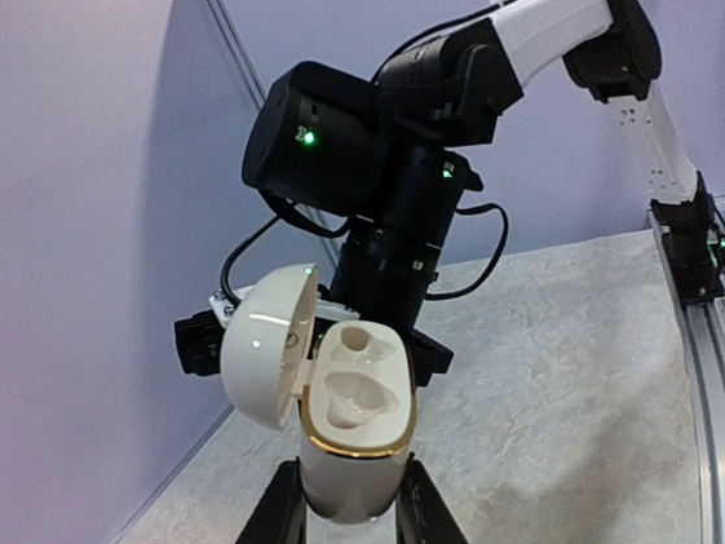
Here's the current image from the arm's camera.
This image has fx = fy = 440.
- lens-to-open white charging case at 353,434 distance (cm): 7.6
- the spot at 39,340 depth from viewpoint (cm): 51.0
- camera depth of the spot at 402,394 (cm): 8.5
